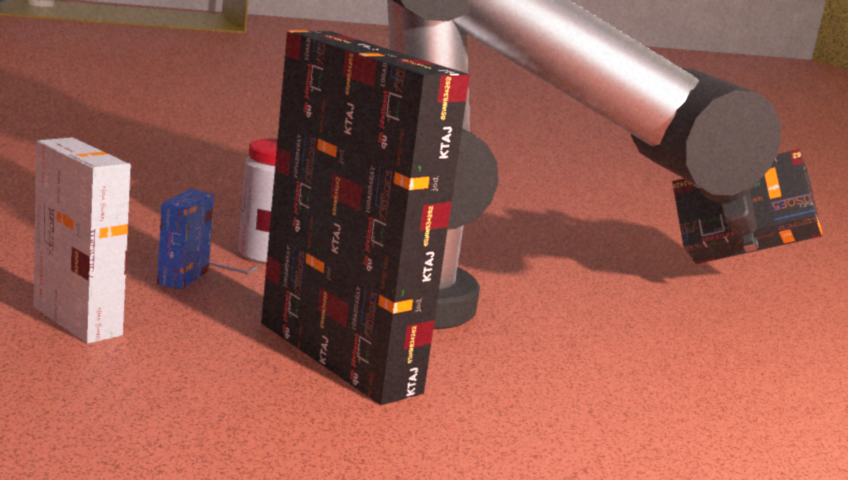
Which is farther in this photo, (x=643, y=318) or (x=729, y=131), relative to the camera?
(x=643, y=318)

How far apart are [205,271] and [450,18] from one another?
39.8 centimetres

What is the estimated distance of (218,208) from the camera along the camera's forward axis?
141.1 centimetres

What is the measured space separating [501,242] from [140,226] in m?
0.47

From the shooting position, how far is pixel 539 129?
217.6cm

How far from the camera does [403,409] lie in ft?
3.08

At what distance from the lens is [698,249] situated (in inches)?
49.68

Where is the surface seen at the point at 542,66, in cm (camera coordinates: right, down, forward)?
(11.4, -16.7, 103.4)

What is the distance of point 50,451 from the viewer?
80.1 cm

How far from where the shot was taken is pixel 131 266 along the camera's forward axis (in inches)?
46.29

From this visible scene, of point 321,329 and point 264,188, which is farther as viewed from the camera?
point 264,188

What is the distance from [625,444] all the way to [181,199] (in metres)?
0.52

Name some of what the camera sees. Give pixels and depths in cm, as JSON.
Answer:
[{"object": "box", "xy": [81, 237], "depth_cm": 95.9}]

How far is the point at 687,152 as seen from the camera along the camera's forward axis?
99.9cm

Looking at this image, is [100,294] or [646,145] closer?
[100,294]

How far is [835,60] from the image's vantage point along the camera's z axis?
4012mm

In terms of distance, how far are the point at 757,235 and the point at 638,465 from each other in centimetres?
43.9

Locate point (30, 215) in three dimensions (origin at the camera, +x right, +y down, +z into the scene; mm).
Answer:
(-474, -29, 1290)
